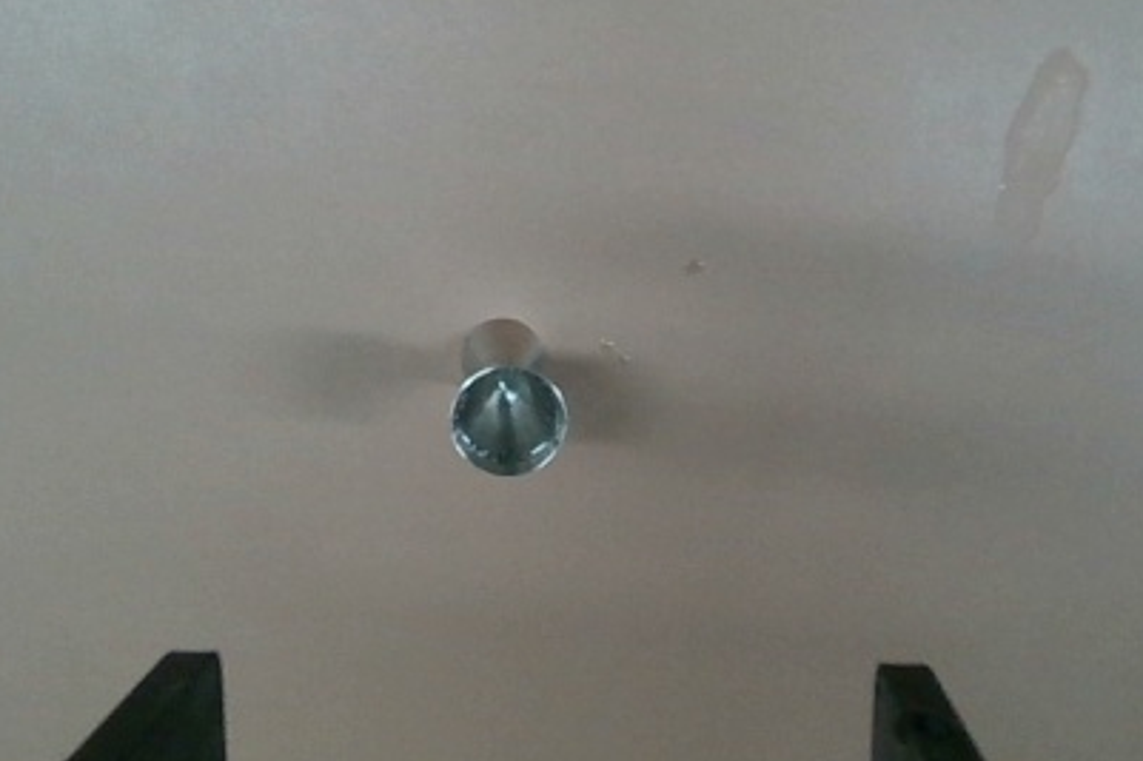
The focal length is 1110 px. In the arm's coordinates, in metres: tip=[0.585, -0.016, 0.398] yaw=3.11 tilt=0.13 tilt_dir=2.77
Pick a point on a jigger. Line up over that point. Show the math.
Jigger: at (503, 409)
Where the gripper would land: (498, 315)
Offset right in the image: about 0.000 m
Offset up in the image: about -0.025 m
Image right, in the arm's axes = (cos(yaw), sin(yaw)) = (cos(3.11), sin(3.11)) = (-1.000, 0.032)
Image up, in the arm's axes = (-sin(yaw), cos(yaw)) = (-0.032, -1.000)
Move = offset right * image right + offset up * image up = 0.000 * (-1.000, 0.032) + (-0.025) * (-0.032, -1.000) = (0.001, 0.025) m
New position = tip + move = (0.585, -0.016) + (0.001, 0.025) = (0.586, 0.009) m
Distance to move = sqrt(0.001^2 + 0.025^2) = 0.025 m
Already lined up (within 0.02 m)? 0.025 >= 0.02, so no
